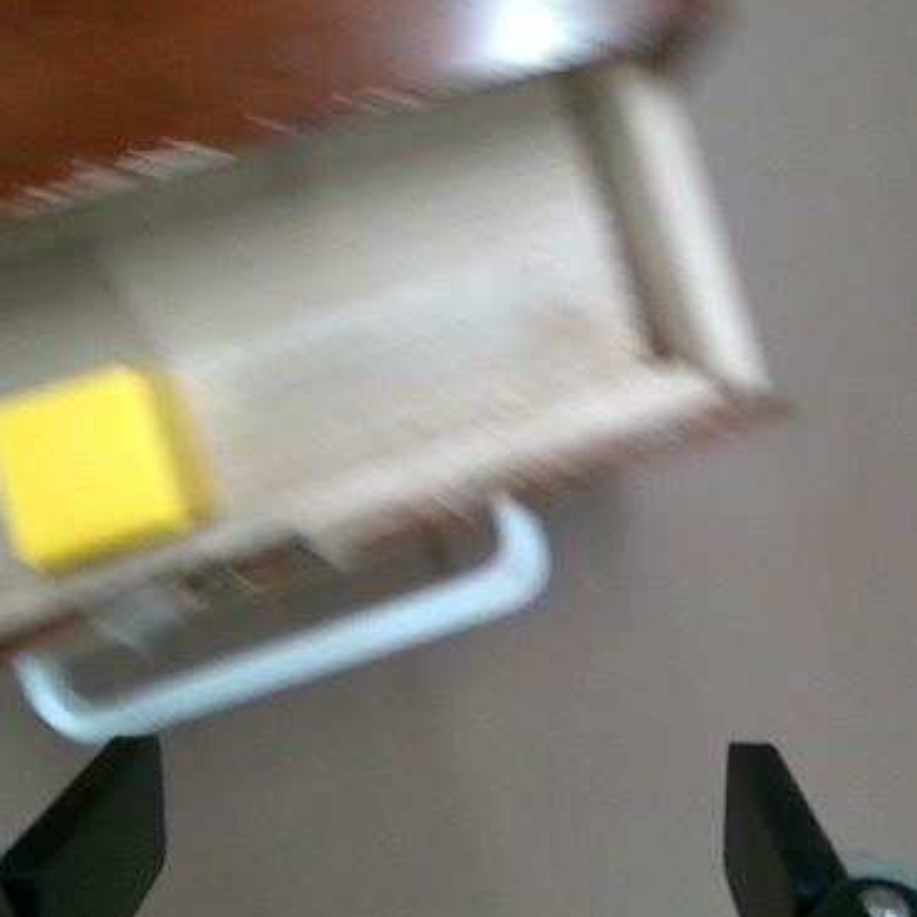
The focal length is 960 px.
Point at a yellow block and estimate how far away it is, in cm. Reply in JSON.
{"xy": [95, 462], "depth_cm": 27.6}
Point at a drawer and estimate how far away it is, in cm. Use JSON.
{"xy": [420, 313], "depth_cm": 34.4}
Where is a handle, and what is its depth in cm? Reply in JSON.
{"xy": [496, 588], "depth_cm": 32.4}
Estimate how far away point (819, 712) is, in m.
0.475
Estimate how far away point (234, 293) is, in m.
0.339
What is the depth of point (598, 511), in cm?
46.8
